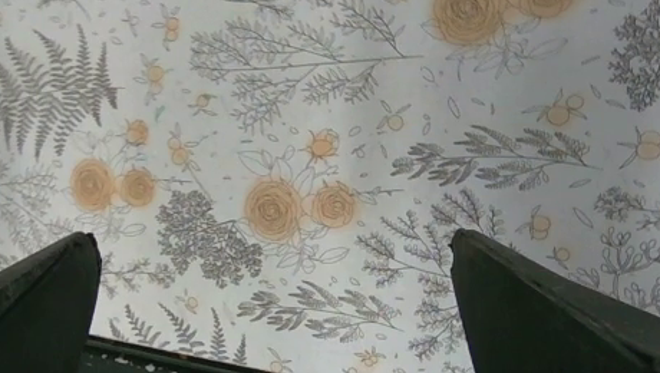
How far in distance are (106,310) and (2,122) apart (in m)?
0.173

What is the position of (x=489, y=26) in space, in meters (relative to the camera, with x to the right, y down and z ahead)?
(0.089, -0.090, 0.354)

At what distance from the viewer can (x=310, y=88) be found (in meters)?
0.389

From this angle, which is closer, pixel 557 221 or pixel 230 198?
pixel 557 221

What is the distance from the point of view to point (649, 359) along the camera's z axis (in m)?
0.075

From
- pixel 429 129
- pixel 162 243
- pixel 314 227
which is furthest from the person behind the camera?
pixel 162 243

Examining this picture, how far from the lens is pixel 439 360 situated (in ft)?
1.244

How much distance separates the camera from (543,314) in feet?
0.331

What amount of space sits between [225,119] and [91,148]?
115 mm

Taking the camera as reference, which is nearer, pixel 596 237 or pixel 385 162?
pixel 596 237

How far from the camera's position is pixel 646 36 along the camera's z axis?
0.331 m

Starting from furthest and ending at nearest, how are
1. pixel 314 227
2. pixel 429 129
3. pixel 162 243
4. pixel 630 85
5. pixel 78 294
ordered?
pixel 162 243 → pixel 314 227 → pixel 429 129 → pixel 630 85 → pixel 78 294

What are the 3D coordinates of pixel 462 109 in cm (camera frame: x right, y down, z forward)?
(7.5, -4.4, 36.3)

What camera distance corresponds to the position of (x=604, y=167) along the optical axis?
34.3 cm

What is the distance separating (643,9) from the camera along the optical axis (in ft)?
1.085

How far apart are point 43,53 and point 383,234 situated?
29.1cm

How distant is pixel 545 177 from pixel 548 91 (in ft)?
0.155

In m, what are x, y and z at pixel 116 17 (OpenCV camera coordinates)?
(-0.153, -0.121, 0.430)

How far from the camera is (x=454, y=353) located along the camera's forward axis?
0.376m

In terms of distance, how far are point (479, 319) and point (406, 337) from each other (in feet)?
0.853

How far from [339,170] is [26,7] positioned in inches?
10.99

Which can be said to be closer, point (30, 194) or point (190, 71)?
point (190, 71)

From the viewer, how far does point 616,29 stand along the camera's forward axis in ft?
1.099
